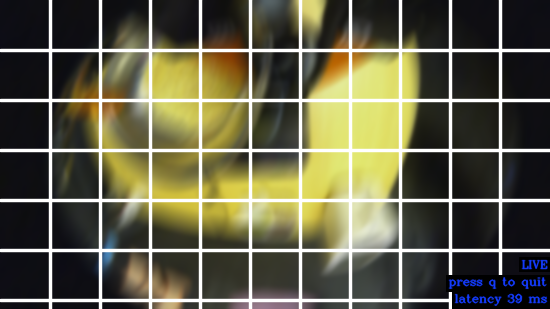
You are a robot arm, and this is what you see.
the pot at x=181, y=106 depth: 0.188 metres
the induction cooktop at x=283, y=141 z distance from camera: 0.227 metres
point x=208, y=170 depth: 0.160 metres
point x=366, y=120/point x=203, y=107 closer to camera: Point x=203, y=107
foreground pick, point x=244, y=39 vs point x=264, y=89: Point x=244, y=39
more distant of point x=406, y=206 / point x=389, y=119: Point x=406, y=206
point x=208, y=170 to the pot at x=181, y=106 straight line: 0.118 metres
